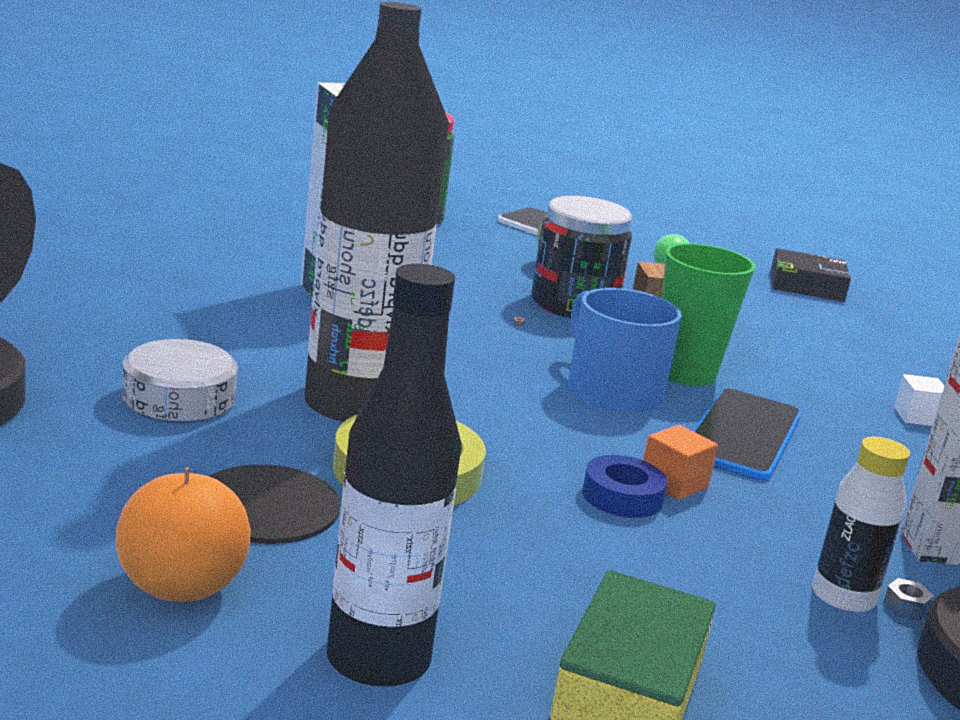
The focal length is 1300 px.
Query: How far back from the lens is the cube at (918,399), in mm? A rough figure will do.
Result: About 1137 mm.
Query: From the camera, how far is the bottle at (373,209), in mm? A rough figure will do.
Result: About 934 mm.
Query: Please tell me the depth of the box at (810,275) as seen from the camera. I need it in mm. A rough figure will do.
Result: About 1427 mm.
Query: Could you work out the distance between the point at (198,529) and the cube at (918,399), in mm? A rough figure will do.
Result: About 683 mm.
